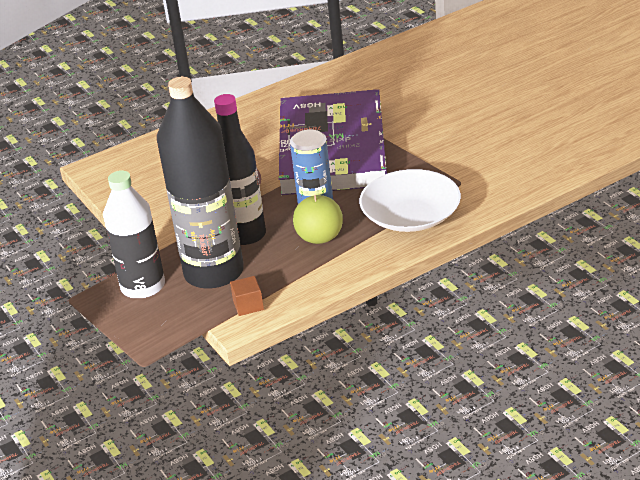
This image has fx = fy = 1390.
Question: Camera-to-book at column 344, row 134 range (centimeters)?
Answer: 220

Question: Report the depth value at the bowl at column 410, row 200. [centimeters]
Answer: 209

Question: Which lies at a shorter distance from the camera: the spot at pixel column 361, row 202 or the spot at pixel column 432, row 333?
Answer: spot at pixel column 361, row 202

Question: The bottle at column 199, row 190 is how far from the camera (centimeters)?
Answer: 187

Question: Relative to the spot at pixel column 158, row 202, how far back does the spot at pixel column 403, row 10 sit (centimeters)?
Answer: 243

